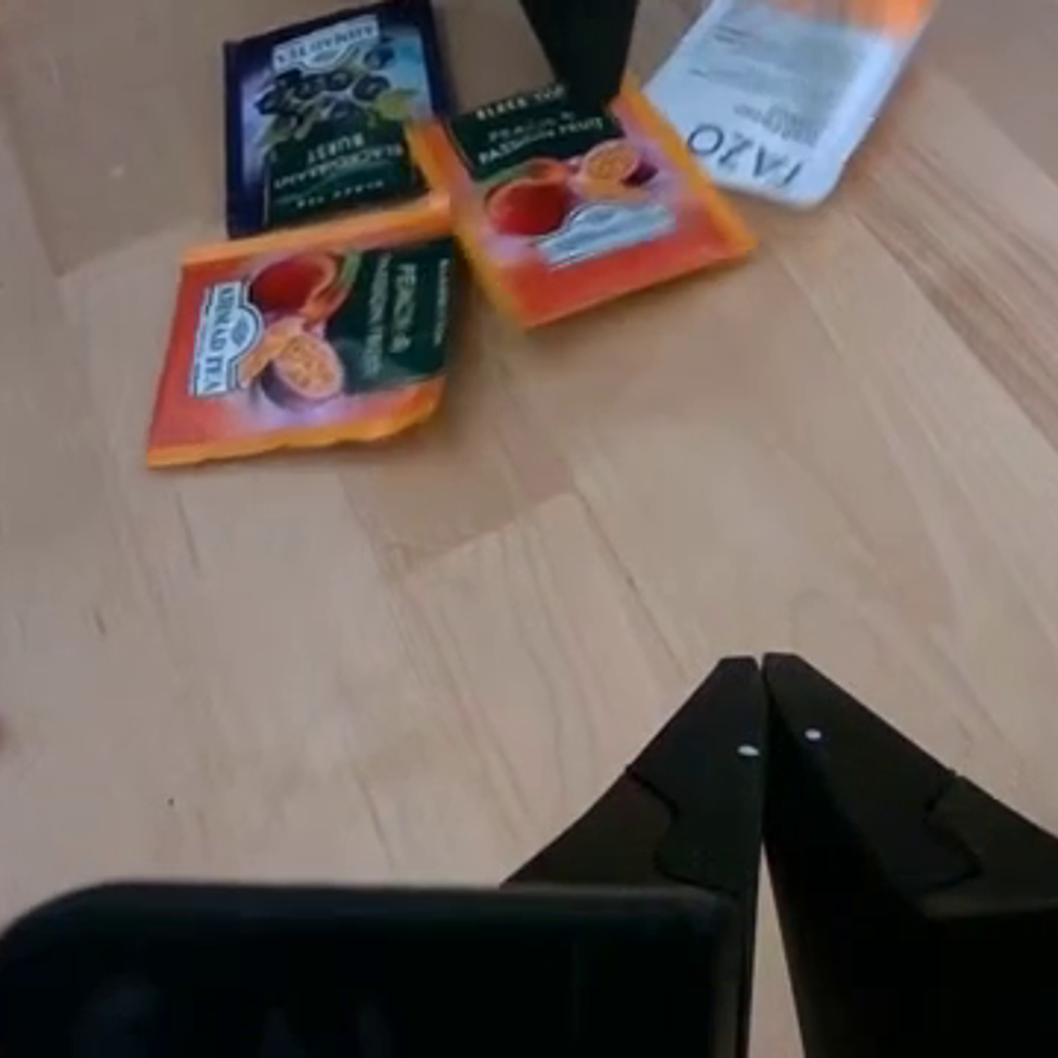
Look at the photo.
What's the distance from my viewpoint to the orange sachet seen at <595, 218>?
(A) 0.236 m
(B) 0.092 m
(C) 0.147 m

A

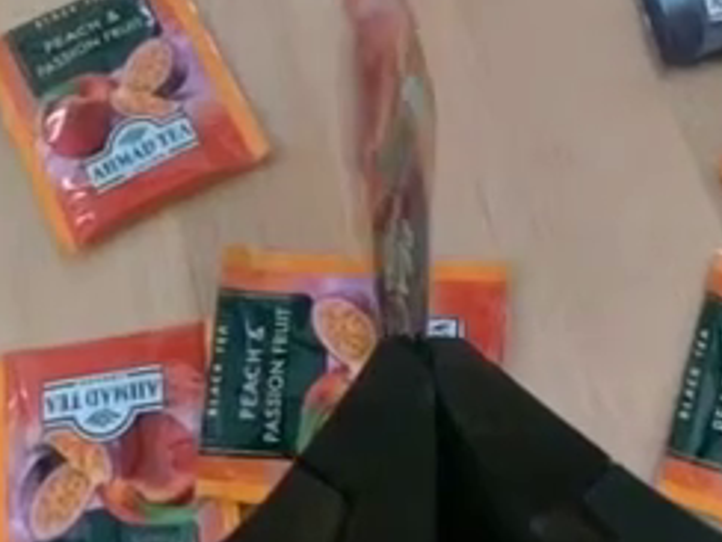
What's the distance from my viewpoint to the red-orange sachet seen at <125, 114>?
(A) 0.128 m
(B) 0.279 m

B

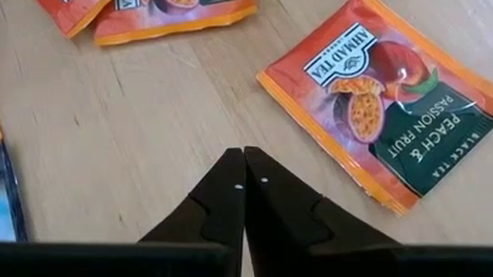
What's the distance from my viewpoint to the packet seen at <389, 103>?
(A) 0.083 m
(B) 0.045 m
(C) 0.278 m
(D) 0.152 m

D

